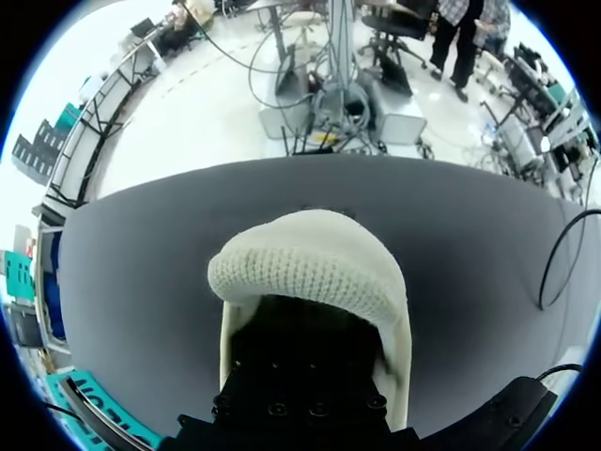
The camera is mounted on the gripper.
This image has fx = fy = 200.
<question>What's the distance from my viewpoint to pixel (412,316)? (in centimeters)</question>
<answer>Estimated at 13 centimeters.</answer>
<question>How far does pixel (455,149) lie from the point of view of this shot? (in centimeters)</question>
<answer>96 centimeters, roughly.</answer>
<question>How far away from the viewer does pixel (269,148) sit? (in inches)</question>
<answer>38 inches.</answer>
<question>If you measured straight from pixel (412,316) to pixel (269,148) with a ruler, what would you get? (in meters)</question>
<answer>It comes to 1.02 meters.</answer>
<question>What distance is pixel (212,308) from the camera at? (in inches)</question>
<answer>Roughly 6 inches from the viewpoint.</answer>
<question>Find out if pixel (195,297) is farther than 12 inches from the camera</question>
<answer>No.</answer>
